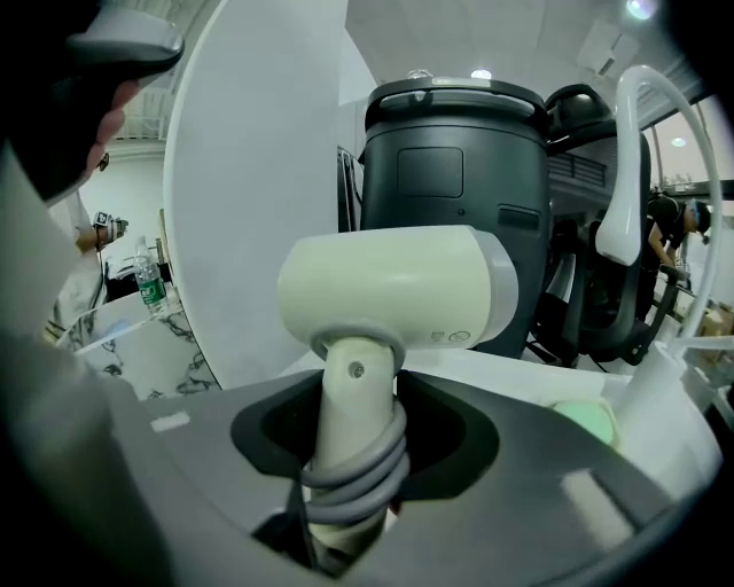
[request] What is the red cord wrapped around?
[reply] The cord is grey, not red, and it is wrapped around the hair dryer's handle.
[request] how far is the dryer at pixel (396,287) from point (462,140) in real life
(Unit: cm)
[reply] 47.6
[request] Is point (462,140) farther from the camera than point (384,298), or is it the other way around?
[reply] point (462,140)
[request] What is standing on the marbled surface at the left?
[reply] It is a clear plastic bottle with a green label.
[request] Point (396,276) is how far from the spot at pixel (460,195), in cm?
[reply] 41.0
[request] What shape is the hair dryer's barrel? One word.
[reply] Cylindrical
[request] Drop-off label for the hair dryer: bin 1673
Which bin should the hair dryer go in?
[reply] The hair dryer should go in bin 1673.
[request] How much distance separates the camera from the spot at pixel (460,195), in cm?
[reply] 35.4
